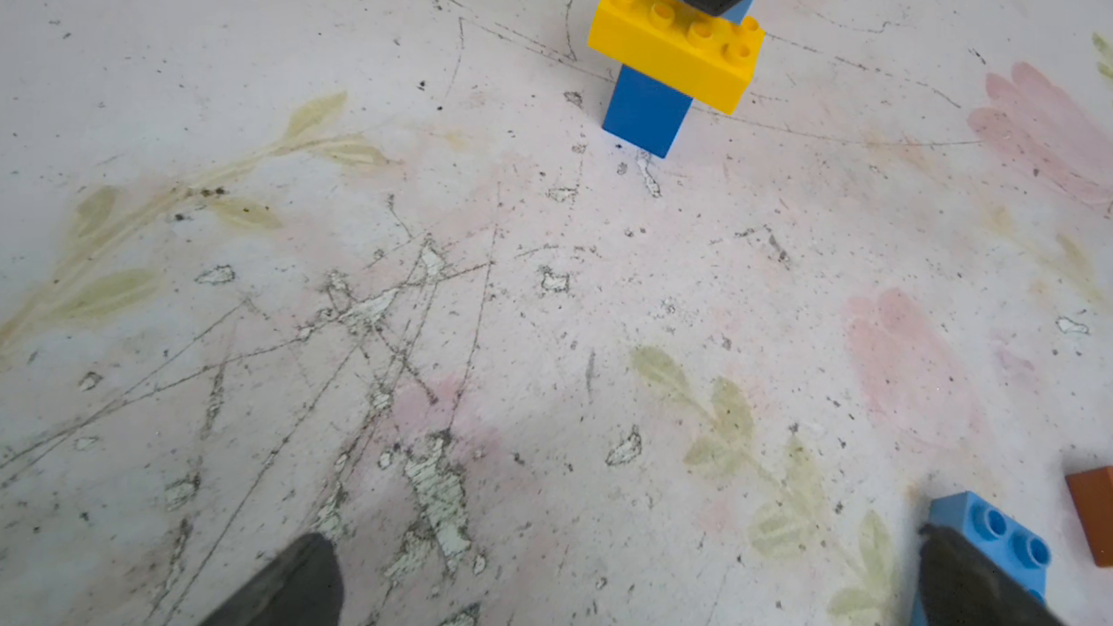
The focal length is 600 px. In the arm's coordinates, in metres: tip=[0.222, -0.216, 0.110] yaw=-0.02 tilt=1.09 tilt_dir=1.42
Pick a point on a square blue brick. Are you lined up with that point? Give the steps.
Square blue brick: at (1031, 558)
Going straight down, the gripper lands at: (546, 611)
Offset right in the picture ≈ 0.157 m
Offset up in the picture ≈ 0.015 m
Picture right, in the arm's axes = (cos(yaw), sin(yaw)) = (cos(-0.02), sin(-0.02)) = (1.000, -0.020)
Picture up, in the arm's axes = (-sin(yaw), cos(yaw)) = (0.020, 1.000)
Move = offset right × picture right + offset up × picture up = 0.157 × (1.000, -0.020) + 0.015 × (0.020, 1.000) = (0.157, 0.012) m
Goal = tip + move = (0.222, -0.216) + (0.157, 0.012) = (0.379, -0.204) m
Length of the move = √(0.157² + 0.012²) = 0.157 m
Lined up (within 0.02 m)? 0.157 ≥ 0.02, so no
